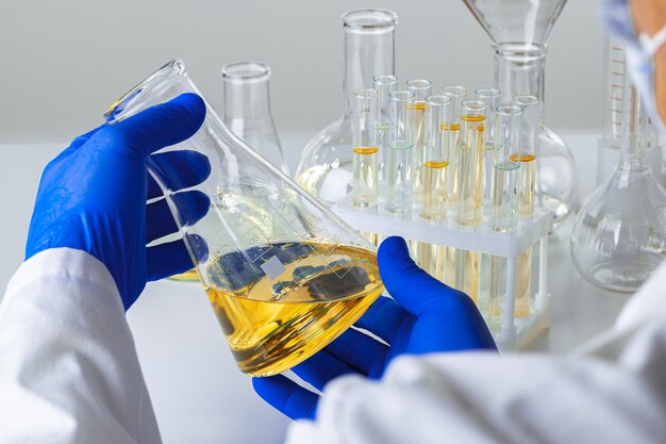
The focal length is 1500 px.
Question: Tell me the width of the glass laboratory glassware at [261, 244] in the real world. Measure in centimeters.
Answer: 7.4

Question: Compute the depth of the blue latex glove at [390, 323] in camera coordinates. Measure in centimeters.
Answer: 81.9

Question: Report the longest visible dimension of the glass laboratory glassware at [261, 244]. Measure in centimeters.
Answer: 16.6

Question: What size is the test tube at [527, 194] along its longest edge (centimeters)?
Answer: 12.7

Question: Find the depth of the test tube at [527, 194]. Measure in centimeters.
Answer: 87.8

